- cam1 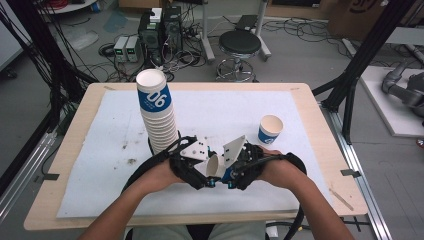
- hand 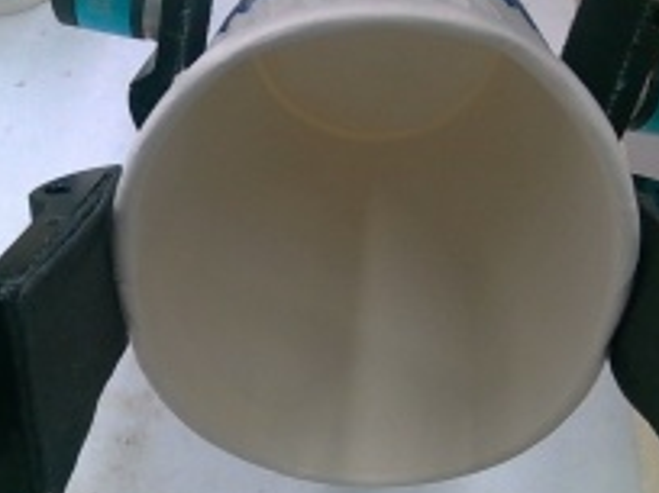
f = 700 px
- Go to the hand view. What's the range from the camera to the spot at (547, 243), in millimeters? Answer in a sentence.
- The spot at (547, 243) has a depth from the camera of 102 mm.
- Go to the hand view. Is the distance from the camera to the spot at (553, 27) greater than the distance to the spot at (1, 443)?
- yes
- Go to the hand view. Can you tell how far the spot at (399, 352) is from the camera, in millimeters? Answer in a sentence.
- The camera sees the spot at (399, 352) at a depth of 117 mm.
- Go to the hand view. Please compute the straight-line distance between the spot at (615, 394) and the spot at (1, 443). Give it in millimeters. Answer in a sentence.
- The direct distance between the spot at (615, 394) and the spot at (1, 443) works out to 183 mm.
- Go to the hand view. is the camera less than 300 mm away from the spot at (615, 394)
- yes
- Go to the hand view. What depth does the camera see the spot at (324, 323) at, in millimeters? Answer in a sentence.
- The distance between the lens and the spot at (324, 323) is 121 mm.
